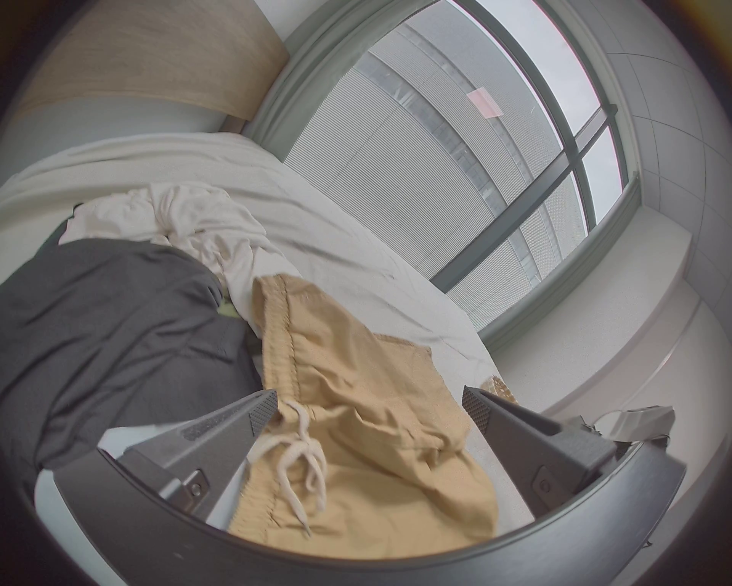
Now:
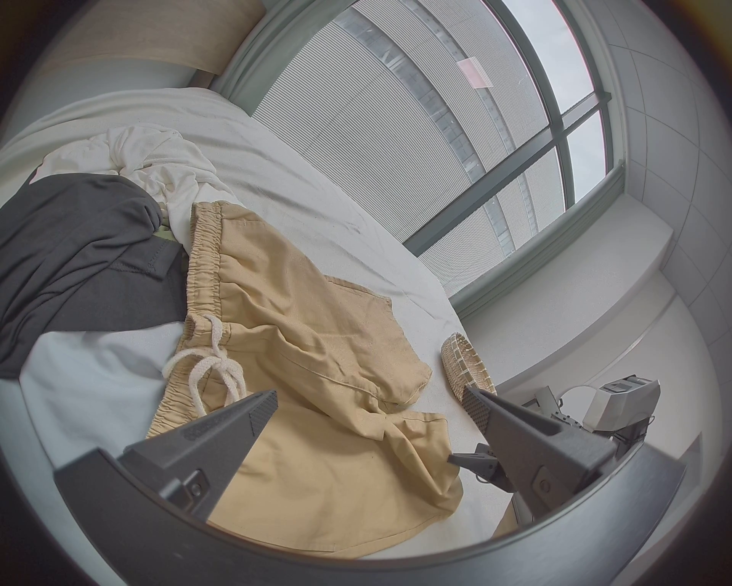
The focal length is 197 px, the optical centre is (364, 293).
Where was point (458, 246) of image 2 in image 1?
[485, 280]
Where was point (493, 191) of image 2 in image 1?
[517, 224]
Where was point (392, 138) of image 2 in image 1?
[416, 180]
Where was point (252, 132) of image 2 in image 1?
[287, 180]
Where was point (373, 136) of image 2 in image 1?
[398, 179]
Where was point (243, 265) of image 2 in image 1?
[311, 341]
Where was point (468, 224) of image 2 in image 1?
[494, 258]
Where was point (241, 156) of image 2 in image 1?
[282, 209]
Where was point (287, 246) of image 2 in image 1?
[348, 317]
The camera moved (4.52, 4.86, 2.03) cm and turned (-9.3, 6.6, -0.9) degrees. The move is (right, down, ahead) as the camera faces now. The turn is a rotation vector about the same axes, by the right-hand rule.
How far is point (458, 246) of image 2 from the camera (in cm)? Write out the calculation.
Same point in image 1: (485, 280)
Lens distortion: too large to triangulate
Estimated depth ≈ 146.7 cm
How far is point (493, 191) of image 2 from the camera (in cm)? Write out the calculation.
Same point in image 1: (517, 224)
Lens distortion: too large to triangulate
Estimated depth ≈ 113.0 cm
